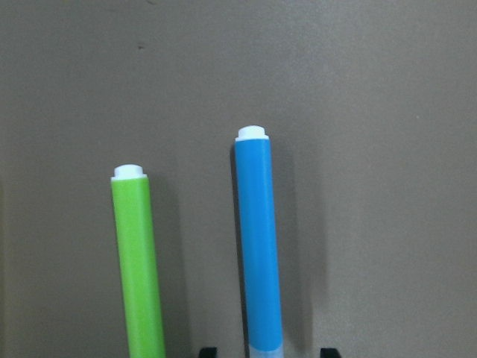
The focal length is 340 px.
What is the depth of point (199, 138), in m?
0.164
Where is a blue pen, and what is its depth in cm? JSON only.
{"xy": [256, 238], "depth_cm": 15.1}
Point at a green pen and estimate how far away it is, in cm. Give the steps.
Location: (138, 262)
Edges: (119, 263), (155, 260)
Apparent size = √((155 - 119)² + (263 - 260)²) = 36 px
Physical size ≈ 1.6 cm
Depth = focal length × physical size / apparent size = 340 × 1.6 / 36 = 15.1 cm
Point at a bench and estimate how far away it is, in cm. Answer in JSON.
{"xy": [372, 111], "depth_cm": 16.8}
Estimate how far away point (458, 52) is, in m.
0.170
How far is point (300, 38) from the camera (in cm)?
16.6
